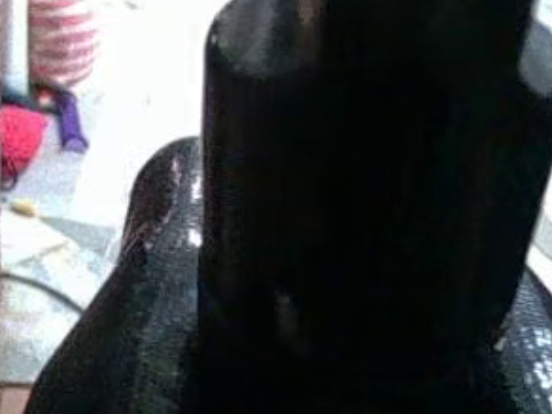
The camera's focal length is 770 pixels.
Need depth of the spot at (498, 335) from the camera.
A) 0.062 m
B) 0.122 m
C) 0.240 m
A
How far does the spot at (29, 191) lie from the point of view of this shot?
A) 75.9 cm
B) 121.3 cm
B
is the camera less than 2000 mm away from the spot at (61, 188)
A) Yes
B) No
A
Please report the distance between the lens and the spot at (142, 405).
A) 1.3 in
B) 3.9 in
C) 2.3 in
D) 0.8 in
C
